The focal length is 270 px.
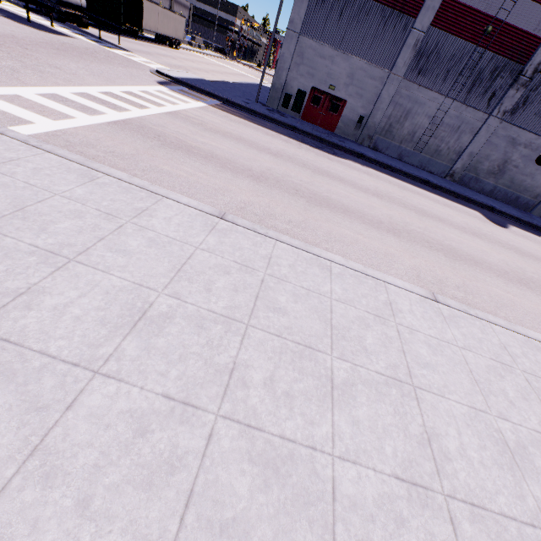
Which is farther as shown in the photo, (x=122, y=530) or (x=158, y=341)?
(x=158, y=341)

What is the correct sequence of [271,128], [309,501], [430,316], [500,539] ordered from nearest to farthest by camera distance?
[309,501], [500,539], [430,316], [271,128]

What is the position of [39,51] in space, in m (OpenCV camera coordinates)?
(-10.91, -10.31, 12.77)

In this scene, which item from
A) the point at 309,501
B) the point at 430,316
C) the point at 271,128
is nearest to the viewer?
the point at 309,501

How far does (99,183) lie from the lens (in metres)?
5.24

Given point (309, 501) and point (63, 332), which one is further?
point (63, 332)

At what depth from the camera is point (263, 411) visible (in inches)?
113

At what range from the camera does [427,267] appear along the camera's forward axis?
788cm

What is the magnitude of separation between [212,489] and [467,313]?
20.1ft

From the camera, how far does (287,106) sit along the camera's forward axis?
21.7 meters

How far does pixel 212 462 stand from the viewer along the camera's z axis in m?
2.39

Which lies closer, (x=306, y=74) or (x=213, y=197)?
(x=213, y=197)

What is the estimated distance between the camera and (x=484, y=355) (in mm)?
4957

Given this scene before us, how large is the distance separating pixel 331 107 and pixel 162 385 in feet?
79.5

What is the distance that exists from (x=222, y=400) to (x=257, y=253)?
288 centimetres

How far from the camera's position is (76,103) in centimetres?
903

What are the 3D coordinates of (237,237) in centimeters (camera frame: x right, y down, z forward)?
(-66, -66, 536)

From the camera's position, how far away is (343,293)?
5.03m

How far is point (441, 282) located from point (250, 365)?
21.3 ft

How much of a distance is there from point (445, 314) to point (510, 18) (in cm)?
2344

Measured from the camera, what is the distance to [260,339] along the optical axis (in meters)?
3.60

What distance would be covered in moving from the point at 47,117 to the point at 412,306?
10452 millimetres

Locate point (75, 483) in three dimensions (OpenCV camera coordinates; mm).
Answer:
(-1456, 1589, 2021)
